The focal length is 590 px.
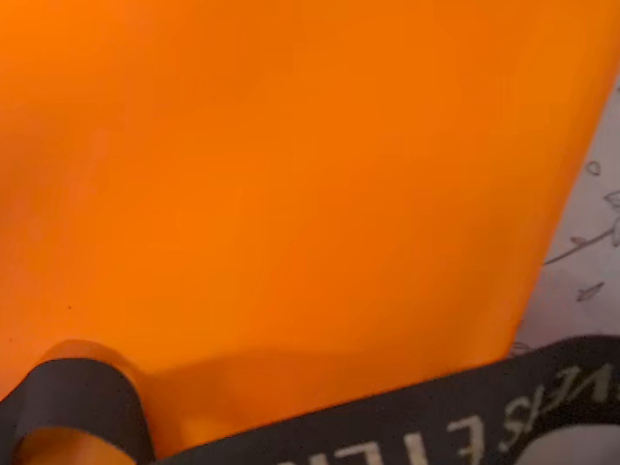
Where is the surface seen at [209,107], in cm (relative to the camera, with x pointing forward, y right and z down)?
(17.1, -3.0, -3.3)

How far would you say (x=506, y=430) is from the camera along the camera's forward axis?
0.121 m

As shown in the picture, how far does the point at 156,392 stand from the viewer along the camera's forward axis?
15.9 cm

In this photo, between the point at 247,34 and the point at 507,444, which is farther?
the point at 247,34

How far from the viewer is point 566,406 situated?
5.54 inches

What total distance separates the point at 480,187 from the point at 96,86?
0.113 meters

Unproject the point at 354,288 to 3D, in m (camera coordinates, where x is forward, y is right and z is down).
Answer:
(0.153, 0.009, 0.013)

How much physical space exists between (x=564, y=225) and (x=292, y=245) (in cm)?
6.3

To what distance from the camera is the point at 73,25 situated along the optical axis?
0.188 meters

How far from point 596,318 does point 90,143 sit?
0.466 feet

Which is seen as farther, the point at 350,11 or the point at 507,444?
the point at 350,11

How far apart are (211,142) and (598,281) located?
9.8 centimetres

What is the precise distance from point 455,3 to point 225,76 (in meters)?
0.057

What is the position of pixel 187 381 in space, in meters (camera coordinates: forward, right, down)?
(0.157, -0.034, 0.038)

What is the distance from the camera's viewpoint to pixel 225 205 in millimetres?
165

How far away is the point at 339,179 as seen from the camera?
0.521 ft

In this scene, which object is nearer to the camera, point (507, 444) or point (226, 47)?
point (507, 444)

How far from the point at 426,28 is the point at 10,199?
5.28 inches

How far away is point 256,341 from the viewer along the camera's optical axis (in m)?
0.155

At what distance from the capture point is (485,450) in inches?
4.62

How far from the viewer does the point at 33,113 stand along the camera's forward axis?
190mm
